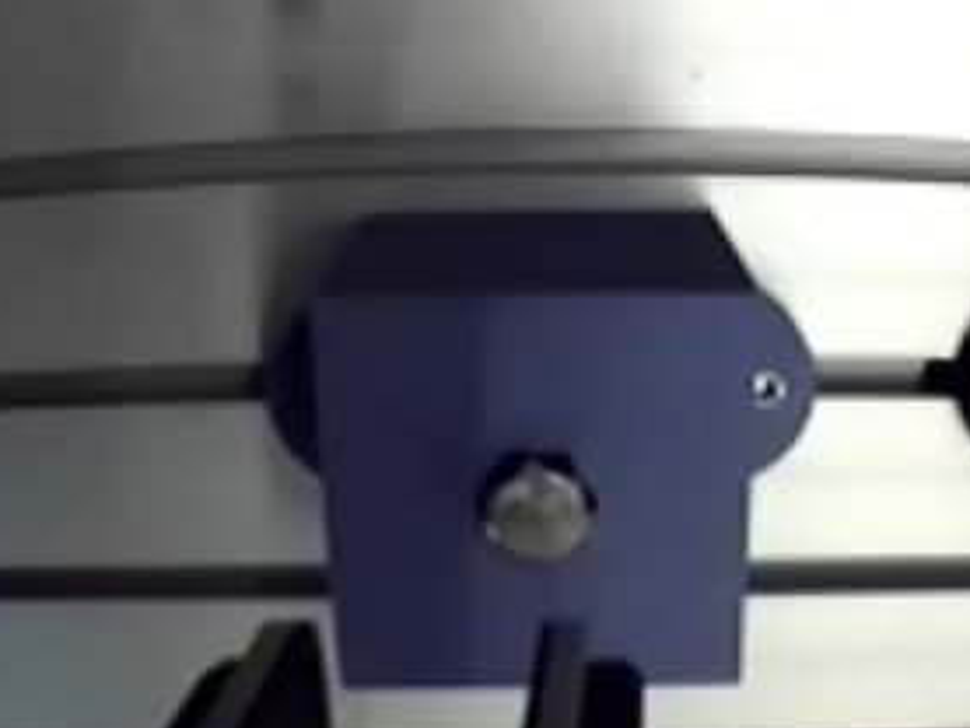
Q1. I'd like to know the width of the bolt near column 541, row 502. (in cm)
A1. roughly 1.9 cm

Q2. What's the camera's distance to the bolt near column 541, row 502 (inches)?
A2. roughly 8.8 in

